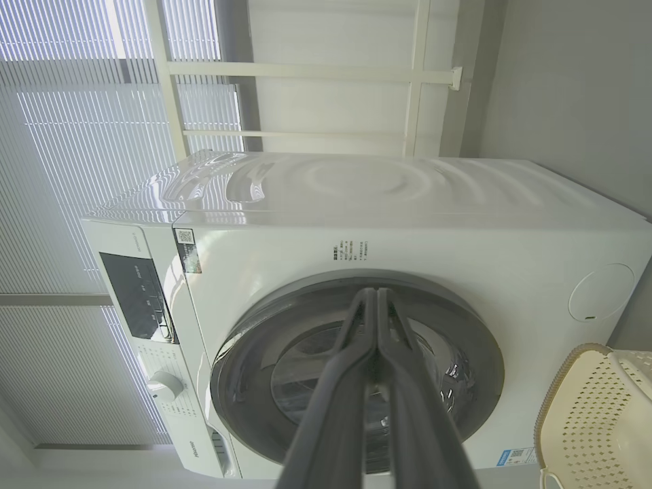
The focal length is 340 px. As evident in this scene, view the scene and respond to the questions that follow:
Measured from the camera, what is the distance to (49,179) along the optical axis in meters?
1.670

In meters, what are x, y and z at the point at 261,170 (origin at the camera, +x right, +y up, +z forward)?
(-0.129, 0.149, 0.715)

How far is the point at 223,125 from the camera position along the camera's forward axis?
1419 millimetres

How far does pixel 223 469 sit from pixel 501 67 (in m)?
1.351

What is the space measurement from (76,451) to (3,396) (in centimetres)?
59.1

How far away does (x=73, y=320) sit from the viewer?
2008 millimetres

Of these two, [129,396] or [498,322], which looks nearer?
[498,322]

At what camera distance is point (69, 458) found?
2.326 m

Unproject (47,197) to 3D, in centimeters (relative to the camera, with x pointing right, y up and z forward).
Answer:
(-130.0, 21.4, 170.3)

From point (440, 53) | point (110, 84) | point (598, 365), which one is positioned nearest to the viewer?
point (598, 365)

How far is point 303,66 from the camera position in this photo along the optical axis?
1.257 metres

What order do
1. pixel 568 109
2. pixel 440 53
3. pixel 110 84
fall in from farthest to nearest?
1. pixel 110 84
2. pixel 440 53
3. pixel 568 109

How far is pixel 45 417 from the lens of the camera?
2.348 meters

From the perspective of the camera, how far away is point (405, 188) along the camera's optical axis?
2.049ft

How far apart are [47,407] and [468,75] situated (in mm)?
3115

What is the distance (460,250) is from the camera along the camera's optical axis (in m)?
0.452

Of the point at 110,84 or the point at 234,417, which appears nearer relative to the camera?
the point at 234,417

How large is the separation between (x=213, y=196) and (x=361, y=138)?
944mm

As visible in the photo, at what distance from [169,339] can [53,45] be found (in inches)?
61.18

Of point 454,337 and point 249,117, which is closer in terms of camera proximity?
point 454,337

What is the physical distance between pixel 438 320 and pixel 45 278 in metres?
2.178

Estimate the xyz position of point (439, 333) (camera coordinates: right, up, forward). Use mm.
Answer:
(173, -136, 485)

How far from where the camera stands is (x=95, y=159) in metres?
1.627
